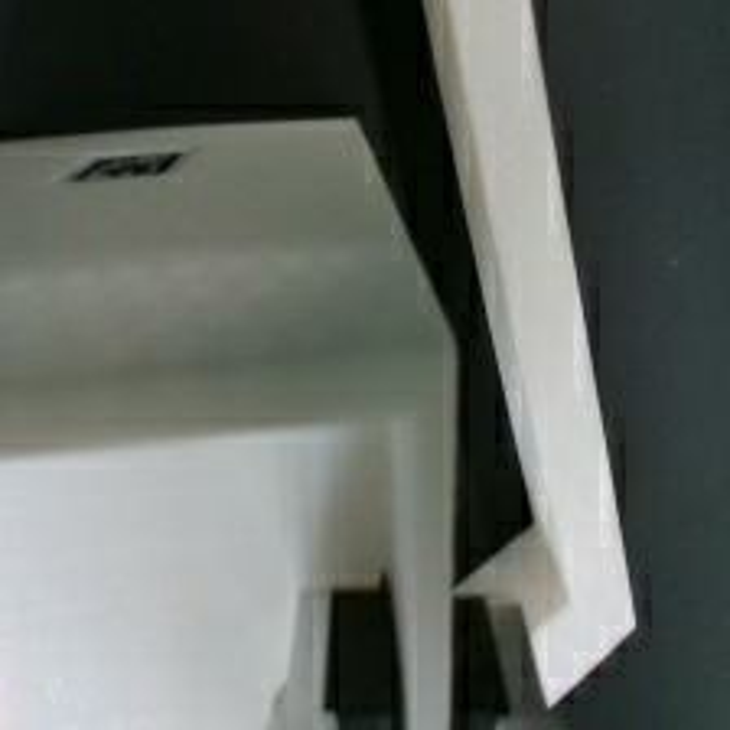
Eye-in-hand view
For this image, determine the depth of the surface at 213,118. Use centimetres.
16.1 cm
From where this photo was taken, how far away is the surface at 487,37 in centimetres?
13.8 cm
Judging from the image, how far is the surface at 702,92 from the surface at 487,37 in centimetres?
9.2 cm
Please give distance of the surface at 451,301 from the surface at 213,118. Use centimetres.
8.6 cm
Find the distance between the surface at 679,337 and the surface at 679,40. Use centimetres.
6.1 cm
What's the depth of the surface at 392,66 in this frame in centimetres?
16.4 cm
From the camera, how far is the surface at 679,40 in centimetres?
17.3 cm
Looking at this photo, what's the depth of the surface at 702,92 in centimetres?
17.8 cm
